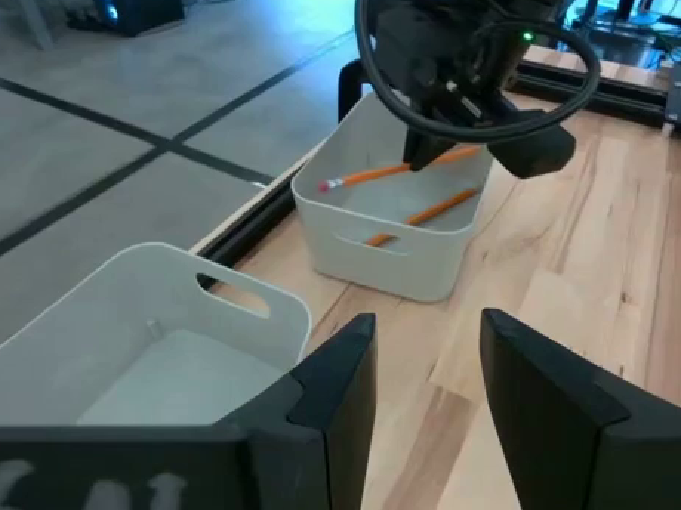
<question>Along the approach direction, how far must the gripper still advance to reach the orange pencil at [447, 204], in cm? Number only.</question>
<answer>34.7</answer>
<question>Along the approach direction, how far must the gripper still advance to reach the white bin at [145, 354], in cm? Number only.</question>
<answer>19.2</answer>
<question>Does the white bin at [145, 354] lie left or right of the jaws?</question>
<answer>left</answer>
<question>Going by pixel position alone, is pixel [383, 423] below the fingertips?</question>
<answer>yes</answer>
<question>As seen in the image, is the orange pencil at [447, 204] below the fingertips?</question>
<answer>no</answer>
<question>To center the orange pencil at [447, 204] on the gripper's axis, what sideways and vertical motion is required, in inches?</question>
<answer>right by 2.0, down by 2.4</answer>
